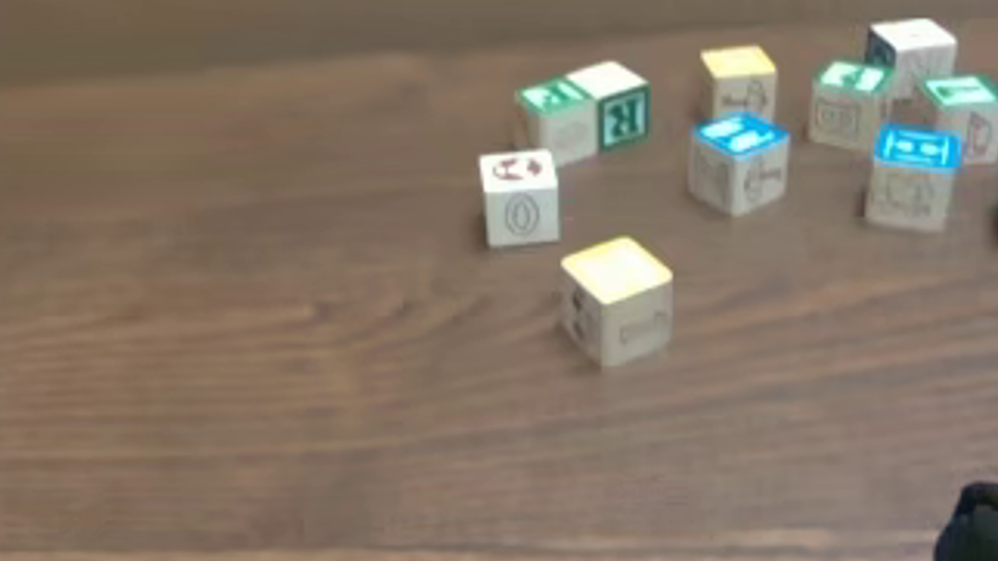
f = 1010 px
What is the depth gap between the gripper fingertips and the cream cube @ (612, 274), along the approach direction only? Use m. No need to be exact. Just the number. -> 0.23
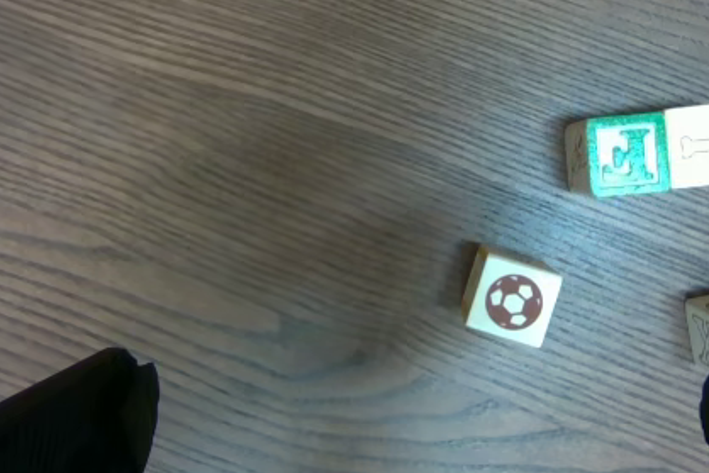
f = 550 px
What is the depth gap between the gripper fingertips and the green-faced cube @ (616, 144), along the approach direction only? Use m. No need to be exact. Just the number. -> 0.12
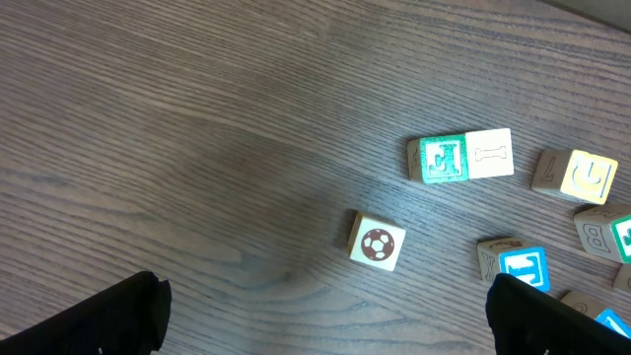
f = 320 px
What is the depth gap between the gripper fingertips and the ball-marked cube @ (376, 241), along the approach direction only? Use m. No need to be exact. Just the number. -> 0.10
